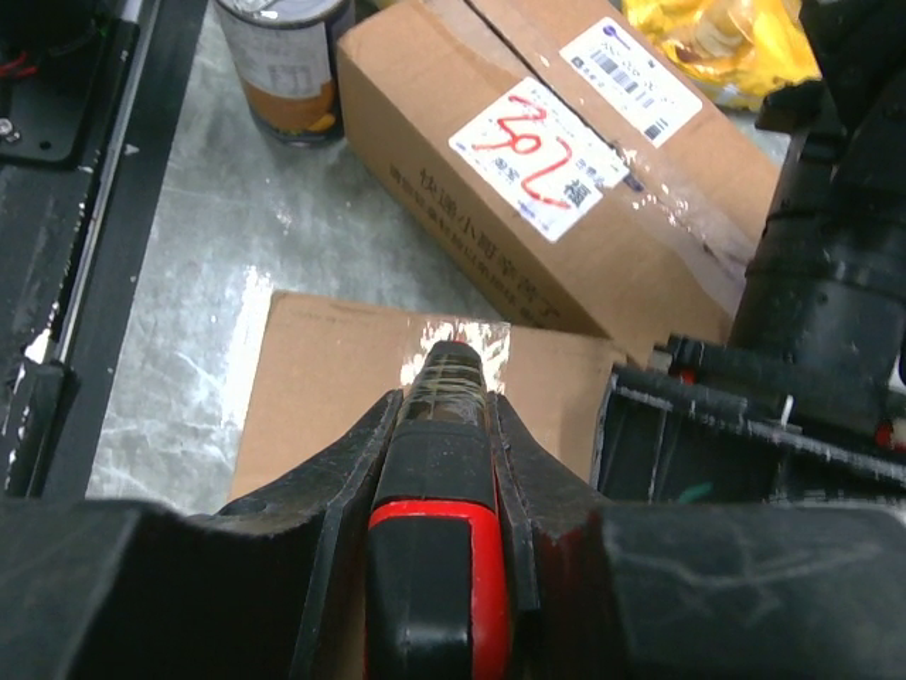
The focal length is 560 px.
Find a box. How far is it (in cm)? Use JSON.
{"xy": [592, 191], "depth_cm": 28.5}
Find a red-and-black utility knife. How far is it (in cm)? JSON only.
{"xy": [435, 601], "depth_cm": 6.9}
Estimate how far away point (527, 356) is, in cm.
25.1
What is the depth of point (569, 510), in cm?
7.5
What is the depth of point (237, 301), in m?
0.340
